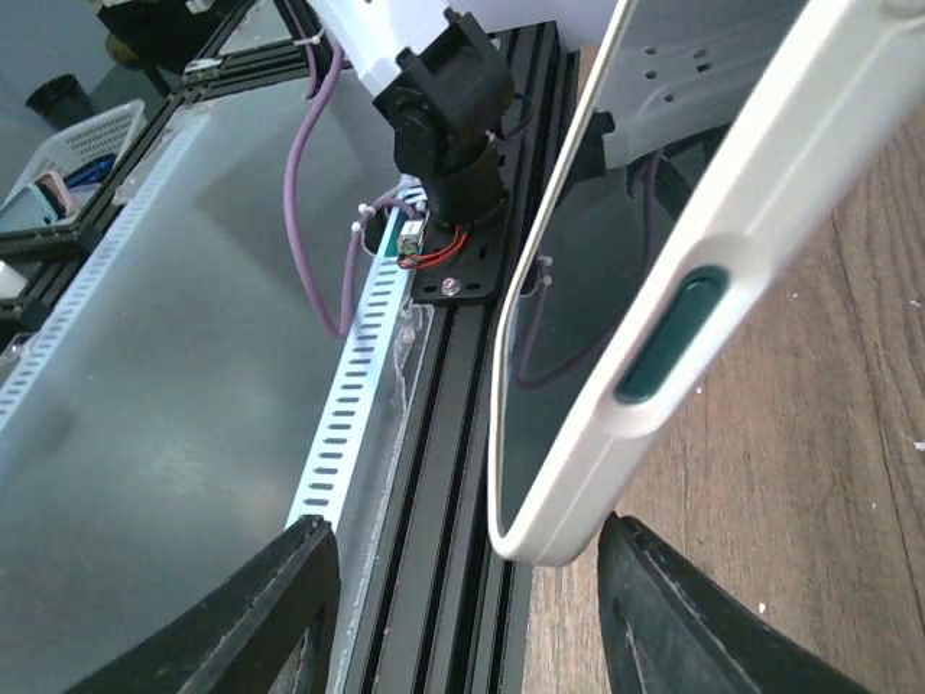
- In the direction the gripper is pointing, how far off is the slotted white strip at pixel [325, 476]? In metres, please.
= 0.237
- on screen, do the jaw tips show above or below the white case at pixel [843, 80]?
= below
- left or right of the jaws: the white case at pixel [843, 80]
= right
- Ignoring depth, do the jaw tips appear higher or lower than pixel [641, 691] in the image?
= higher
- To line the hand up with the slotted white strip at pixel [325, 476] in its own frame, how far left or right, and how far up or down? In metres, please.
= left: 0.096, down: 0.170
